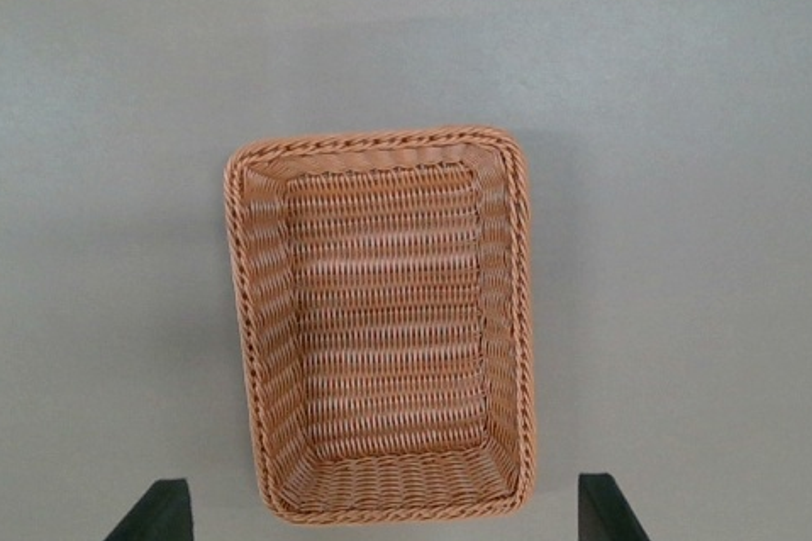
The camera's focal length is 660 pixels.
<question>Is the basket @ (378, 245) inside 200 millimetres of the manipulator's finger tips?</question>
<answer>No.</answer>
